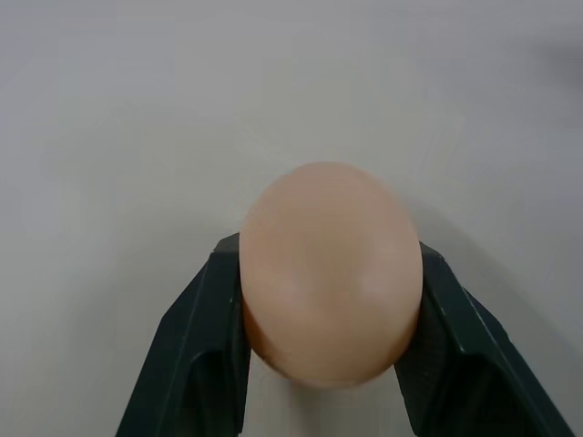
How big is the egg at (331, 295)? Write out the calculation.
Actual size ≈ 4.3 cm
Edges: (331, 163), (331, 387)
Size in pixels = 387 - 163 = 224 px
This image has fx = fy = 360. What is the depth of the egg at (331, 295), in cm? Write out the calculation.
Depth = focal length * actual size / size in pixels = 360 * 4.3 / 224 = 6.9 cm
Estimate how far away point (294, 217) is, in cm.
6.8
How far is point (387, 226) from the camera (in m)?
0.069
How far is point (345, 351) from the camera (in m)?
0.061
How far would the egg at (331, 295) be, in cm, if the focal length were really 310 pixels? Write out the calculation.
Depth = focal length * actual size / size in pixels = 310 * 4.3 / 224 = 6.0 cm
